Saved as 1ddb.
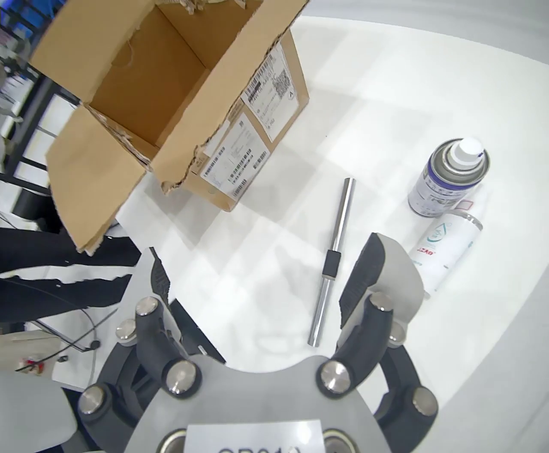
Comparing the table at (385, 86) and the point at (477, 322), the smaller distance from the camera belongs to the point at (477, 322).
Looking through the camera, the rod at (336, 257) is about 10.4in away.
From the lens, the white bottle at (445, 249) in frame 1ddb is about 7.9in away.
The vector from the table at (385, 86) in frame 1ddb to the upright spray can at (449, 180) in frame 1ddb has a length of 8.9in.
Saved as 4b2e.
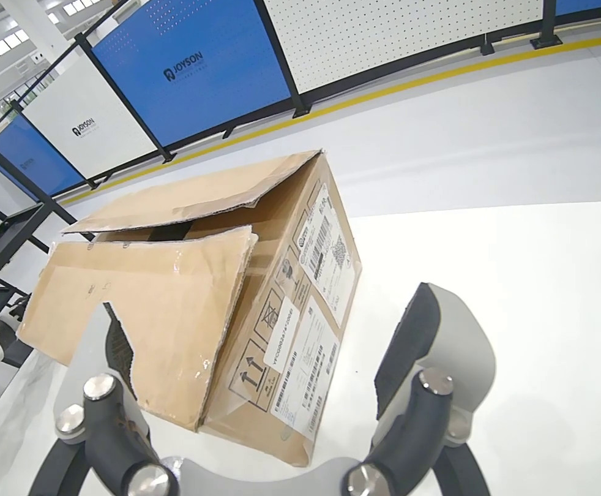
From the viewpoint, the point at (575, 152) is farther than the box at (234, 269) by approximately 40.4in.
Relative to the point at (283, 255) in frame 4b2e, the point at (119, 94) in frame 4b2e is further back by 90.4in.
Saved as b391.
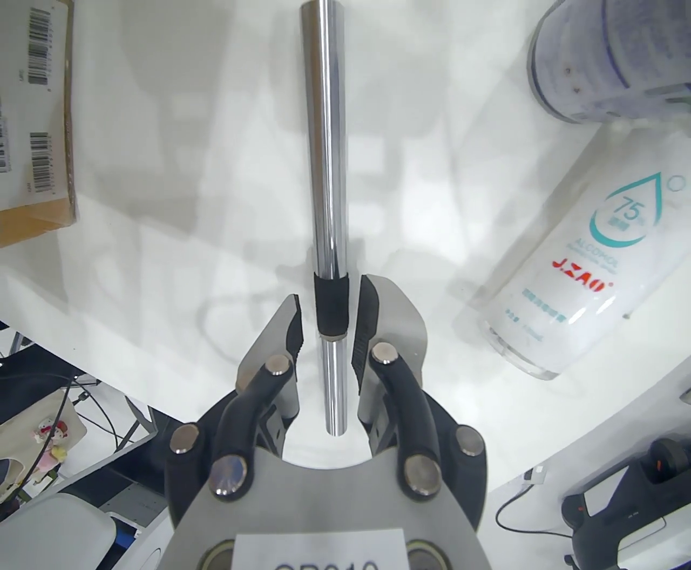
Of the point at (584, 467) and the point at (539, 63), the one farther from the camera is the point at (584, 467).
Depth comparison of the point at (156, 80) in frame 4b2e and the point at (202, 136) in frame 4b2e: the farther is the point at (202, 136) in frame 4b2e.
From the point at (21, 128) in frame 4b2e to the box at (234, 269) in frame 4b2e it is 158.3in.
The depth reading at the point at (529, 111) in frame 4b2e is 56.8in.
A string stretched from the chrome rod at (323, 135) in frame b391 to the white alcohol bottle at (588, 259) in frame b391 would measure 4.2in.
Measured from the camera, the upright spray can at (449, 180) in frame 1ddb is 6.5in away.
